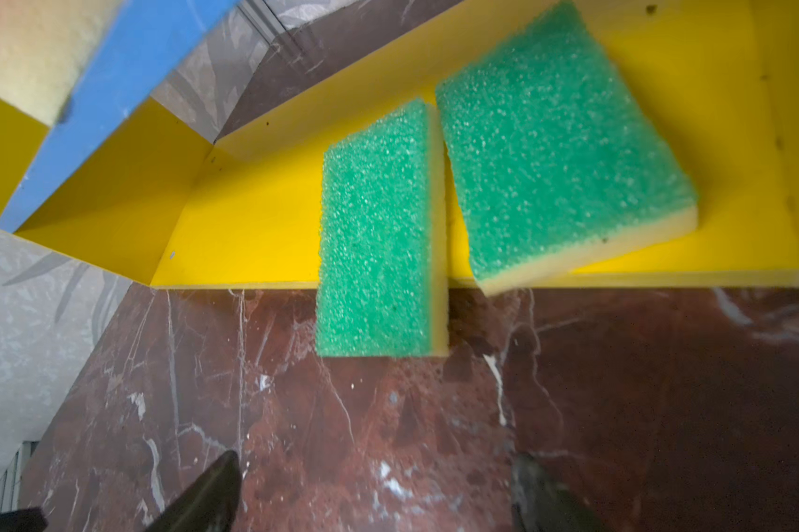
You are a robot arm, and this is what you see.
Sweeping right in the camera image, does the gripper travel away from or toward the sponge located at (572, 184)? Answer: Toward.
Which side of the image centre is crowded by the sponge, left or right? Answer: Right.
